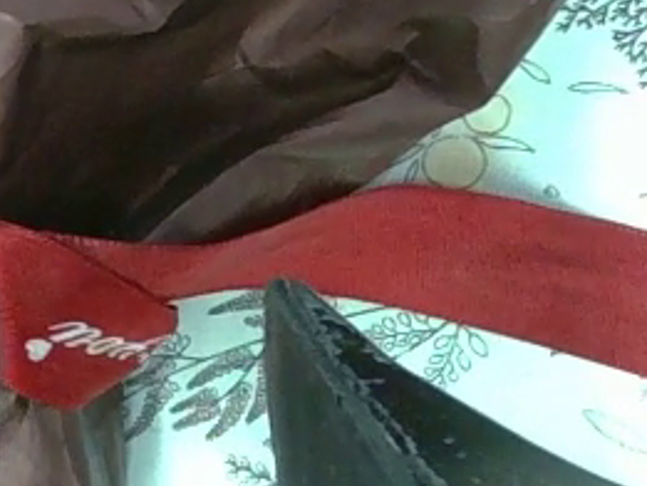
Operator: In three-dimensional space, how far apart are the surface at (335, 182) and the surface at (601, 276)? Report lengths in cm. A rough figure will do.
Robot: That's roughly 6 centimetres.
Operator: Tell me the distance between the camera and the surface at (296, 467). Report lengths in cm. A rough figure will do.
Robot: The camera is 12 centimetres from the surface at (296, 467).
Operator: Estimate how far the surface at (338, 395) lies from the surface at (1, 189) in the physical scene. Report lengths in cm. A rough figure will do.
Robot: About 8 centimetres.
